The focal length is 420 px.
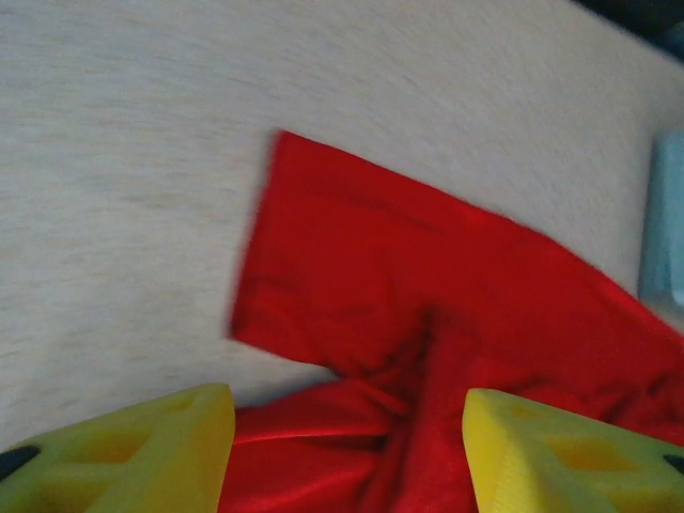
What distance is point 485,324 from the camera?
13.31 inches

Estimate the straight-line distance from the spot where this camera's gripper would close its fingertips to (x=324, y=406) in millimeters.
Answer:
185

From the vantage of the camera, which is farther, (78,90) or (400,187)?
(400,187)

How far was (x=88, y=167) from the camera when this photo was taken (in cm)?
25.2

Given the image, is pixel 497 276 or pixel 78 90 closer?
pixel 78 90

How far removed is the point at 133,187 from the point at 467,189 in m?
0.261

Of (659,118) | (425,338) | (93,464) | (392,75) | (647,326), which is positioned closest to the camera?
(93,464)

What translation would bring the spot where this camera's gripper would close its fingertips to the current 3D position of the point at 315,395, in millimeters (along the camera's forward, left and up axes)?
(178, 18, -57)

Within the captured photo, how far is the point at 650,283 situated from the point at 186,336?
1.458 ft

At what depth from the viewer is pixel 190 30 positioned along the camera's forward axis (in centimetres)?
28.5

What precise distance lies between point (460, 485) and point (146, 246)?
0.250m

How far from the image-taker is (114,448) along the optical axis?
0.236 feet

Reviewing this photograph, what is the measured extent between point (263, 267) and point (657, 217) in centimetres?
42.2

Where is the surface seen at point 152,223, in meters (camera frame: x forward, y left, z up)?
(0.262, 0.120, 0.020)

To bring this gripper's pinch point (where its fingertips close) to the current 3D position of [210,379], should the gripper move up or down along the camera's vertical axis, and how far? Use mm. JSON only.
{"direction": "down", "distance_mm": 45}

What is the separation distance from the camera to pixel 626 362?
15.87 inches

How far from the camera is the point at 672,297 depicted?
0.400 m

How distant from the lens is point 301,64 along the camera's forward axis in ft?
1.030

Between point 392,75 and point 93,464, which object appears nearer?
point 93,464

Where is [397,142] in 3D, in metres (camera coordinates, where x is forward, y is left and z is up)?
(0.339, -0.045, 0.092)

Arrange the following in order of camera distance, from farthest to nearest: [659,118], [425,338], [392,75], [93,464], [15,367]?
1. [659,118]
2. [392,75]
3. [425,338]
4. [15,367]
5. [93,464]

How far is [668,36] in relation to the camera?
499 millimetres

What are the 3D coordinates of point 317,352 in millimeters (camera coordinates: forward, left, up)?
(291, 17, -67)

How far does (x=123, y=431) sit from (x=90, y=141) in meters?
0.239

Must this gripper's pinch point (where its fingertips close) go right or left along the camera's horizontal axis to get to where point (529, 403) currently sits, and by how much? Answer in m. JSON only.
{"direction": "right", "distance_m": 0.035}

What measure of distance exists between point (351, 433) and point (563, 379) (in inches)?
8.58

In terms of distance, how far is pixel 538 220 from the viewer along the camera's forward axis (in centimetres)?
38.9
